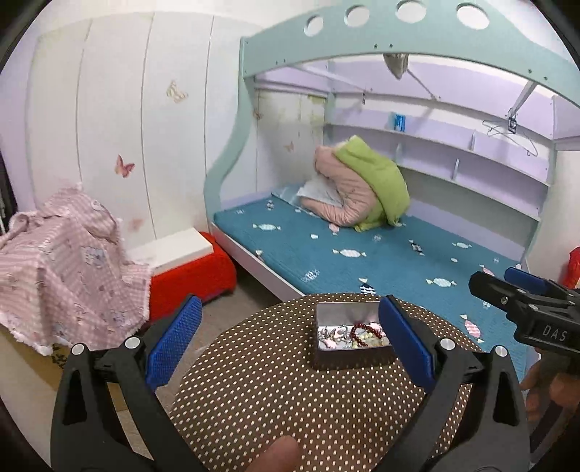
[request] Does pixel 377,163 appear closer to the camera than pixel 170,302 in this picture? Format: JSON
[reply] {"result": false}
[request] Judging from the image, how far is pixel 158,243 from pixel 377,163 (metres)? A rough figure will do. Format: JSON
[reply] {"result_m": 1.44}
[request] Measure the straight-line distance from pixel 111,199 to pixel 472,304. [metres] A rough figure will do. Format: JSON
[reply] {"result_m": 1.92}
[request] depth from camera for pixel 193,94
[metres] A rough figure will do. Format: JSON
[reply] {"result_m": 1.03}
